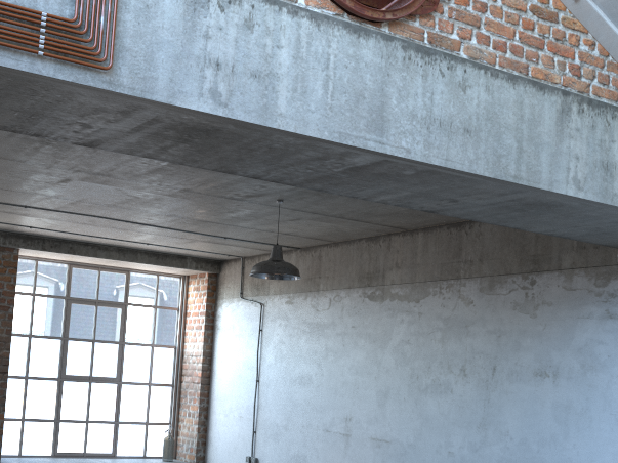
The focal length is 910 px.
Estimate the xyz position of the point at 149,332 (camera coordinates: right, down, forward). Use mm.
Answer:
(-2476, 1561, 13906)

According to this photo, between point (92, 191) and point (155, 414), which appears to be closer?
point (92, 191)

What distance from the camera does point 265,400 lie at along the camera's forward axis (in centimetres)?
1215

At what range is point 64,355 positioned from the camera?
13083 millimetres

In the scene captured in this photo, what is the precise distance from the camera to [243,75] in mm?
4552

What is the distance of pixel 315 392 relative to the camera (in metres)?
11.2

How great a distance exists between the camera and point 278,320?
12.2m

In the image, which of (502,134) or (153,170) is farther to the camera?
(153,170)

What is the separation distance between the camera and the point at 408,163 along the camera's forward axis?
5210 millimetres

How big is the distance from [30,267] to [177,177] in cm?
573

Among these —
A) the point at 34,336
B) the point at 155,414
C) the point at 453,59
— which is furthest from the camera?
the point at 155,414

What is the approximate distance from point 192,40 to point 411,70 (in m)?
1.37

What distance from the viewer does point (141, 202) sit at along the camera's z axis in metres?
9.37

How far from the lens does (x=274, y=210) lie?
943cm

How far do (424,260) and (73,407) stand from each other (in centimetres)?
614

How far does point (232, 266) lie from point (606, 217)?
771 centimetres

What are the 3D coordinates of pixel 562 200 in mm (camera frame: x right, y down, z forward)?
(1628, -197, 5974)

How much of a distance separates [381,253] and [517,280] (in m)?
2.13

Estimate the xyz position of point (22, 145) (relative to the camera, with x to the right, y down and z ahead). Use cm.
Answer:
(-230, -69, 724)

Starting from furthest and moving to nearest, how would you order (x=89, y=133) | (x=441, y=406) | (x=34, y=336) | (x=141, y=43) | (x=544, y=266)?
1. (x=34, y=336)
2. (x=441, y=406)
3. (x=544, y=266)
4. (x=89, y=133)
5. (x=141, y=43)

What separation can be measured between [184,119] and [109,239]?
25.6 ft

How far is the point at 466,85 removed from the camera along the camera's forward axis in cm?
541

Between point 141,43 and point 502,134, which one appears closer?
point 141,43
